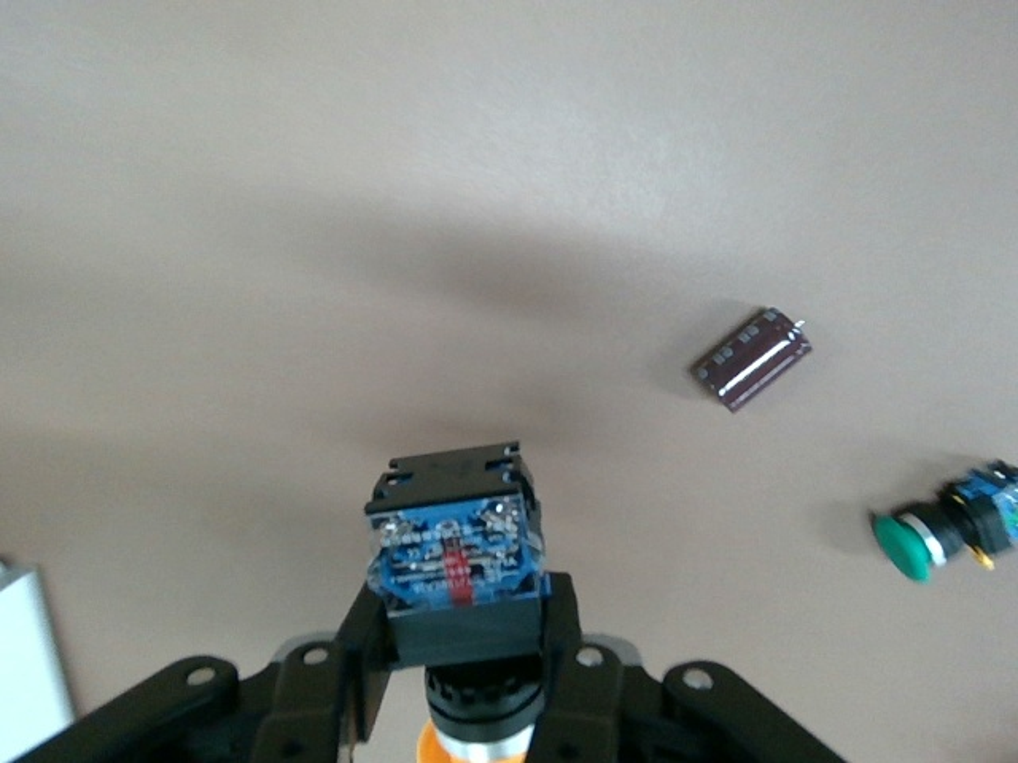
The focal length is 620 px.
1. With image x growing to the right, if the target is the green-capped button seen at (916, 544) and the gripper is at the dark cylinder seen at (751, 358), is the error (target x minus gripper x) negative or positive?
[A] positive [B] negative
[A] positive
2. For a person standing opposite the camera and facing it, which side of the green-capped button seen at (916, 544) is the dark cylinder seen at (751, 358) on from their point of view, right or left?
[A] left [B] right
[B] right
